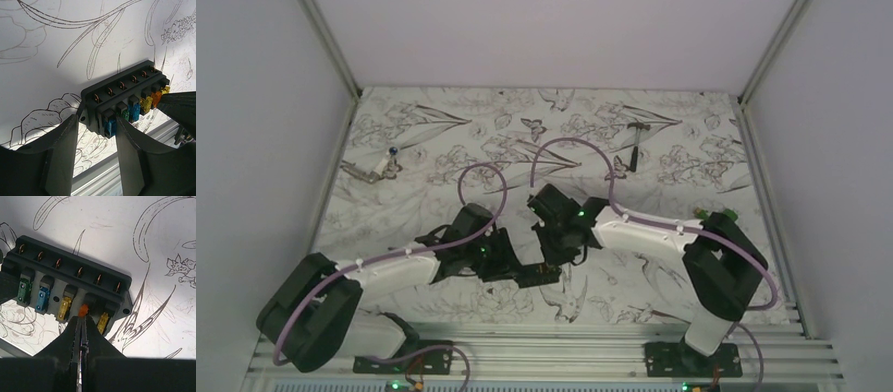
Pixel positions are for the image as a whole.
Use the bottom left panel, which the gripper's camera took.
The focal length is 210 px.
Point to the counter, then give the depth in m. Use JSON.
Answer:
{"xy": [125, 228], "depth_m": 0.148}

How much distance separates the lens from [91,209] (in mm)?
146

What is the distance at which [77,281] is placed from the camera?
0.486 ft

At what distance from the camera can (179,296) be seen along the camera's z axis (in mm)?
166

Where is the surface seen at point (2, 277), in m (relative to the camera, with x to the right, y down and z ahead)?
(-0.062, -0.011, 0.134)

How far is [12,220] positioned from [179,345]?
0.17 m

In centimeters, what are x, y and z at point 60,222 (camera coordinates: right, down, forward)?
(-2.8, -5.2, 15.5)

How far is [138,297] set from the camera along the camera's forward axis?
0.569 feet

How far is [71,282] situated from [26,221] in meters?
0.06

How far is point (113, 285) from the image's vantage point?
0.512ft

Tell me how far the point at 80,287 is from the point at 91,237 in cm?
3.9

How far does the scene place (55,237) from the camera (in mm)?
162

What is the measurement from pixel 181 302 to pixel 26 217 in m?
0.14

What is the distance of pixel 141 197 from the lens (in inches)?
5.38

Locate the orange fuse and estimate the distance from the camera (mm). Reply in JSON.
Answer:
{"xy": [83, 310], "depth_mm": 145}

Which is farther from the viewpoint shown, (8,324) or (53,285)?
(8,324)

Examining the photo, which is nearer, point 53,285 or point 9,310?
point 53,285

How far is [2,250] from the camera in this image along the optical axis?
0.579 ft

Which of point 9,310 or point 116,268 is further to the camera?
point 9,310
